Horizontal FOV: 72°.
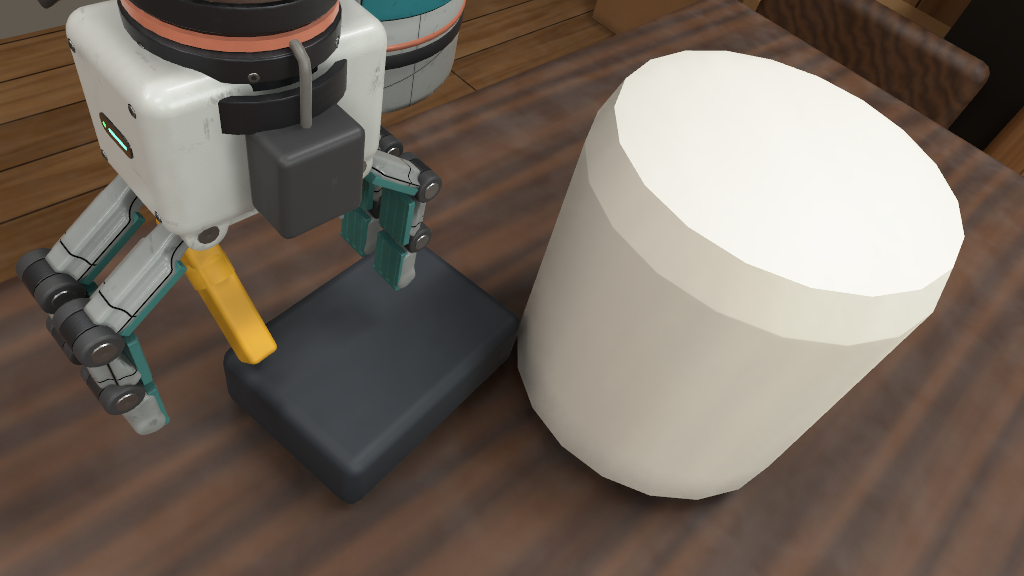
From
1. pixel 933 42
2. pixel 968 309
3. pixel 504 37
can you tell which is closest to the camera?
pixel 968 309

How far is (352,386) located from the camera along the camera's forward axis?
367mm

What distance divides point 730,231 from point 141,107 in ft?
0.672

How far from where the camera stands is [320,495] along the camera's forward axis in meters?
0.373

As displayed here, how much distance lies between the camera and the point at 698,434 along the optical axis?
343mm

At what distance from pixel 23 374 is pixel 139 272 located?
8.08 inches

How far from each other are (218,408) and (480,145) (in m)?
0.298

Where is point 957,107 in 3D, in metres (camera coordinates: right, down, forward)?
(0.892, -0.361, 1.425)

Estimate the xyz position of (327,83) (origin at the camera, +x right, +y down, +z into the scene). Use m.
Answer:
(-0.057, -0.063, 0.221)

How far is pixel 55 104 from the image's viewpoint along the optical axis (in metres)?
1.604

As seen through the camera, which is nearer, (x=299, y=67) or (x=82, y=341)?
(x=299, y=67)

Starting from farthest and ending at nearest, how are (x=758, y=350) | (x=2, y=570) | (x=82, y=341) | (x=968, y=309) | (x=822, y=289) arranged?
(x=968, y=309)
(x=2, y=570)
(x=758, y=350)
(x=822, y=289)
(x=82, y=341)

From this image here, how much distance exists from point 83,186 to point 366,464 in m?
1.420

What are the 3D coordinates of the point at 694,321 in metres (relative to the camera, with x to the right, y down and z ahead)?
(0.075, 0.014, 0.293)

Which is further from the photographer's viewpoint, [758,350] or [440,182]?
[440,182]

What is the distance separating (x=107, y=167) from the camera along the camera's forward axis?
1517mm

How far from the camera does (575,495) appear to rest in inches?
15.88

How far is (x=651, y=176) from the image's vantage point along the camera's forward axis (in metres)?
0.290

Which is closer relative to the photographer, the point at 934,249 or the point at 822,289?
the point at 822,289

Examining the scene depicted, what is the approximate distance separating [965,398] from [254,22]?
534 millimetres

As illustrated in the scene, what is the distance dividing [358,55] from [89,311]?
125 mm

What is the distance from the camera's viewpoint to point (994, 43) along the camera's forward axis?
1386 millimetres

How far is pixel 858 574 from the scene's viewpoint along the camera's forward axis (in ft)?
1.339
